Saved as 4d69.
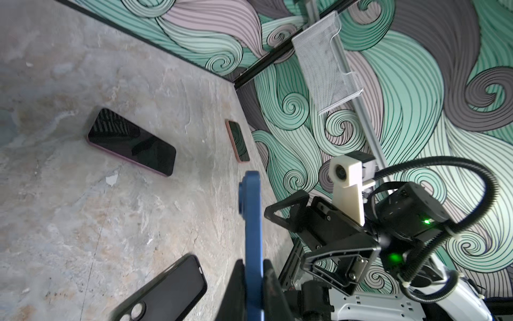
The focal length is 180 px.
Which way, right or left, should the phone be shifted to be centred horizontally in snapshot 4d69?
Right
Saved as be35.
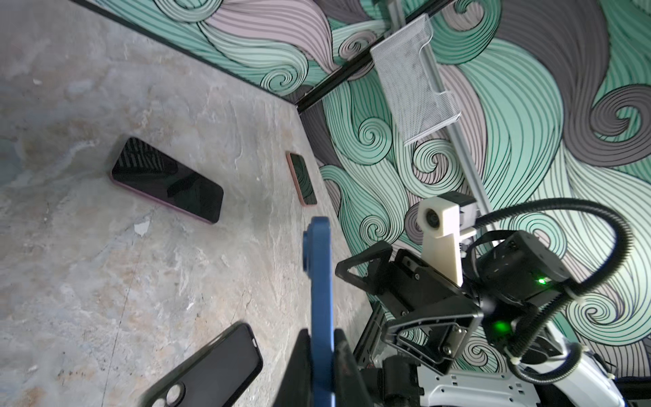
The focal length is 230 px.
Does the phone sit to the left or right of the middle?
Left
